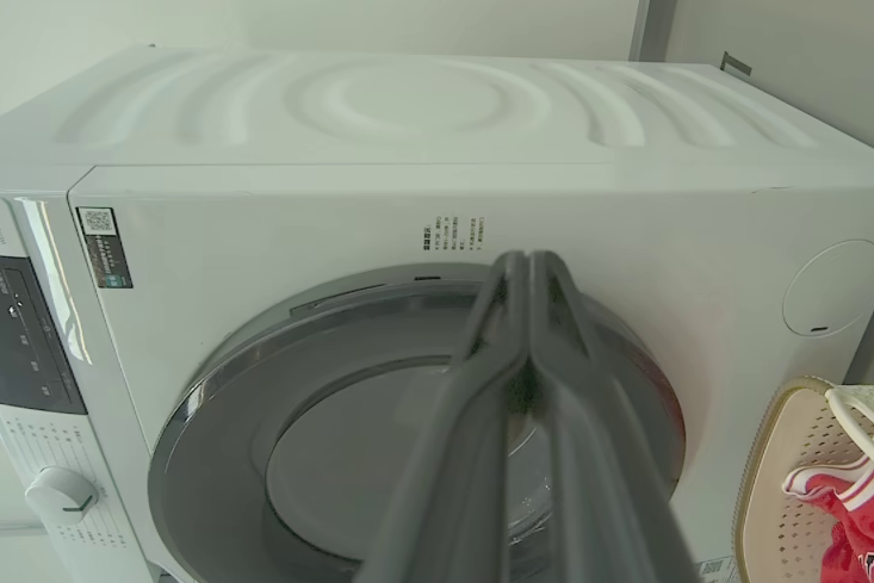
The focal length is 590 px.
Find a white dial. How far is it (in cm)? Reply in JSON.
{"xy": [60, 495], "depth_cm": 49.4}
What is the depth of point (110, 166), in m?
0.429
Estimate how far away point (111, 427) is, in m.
0.475
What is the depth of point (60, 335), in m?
0.431
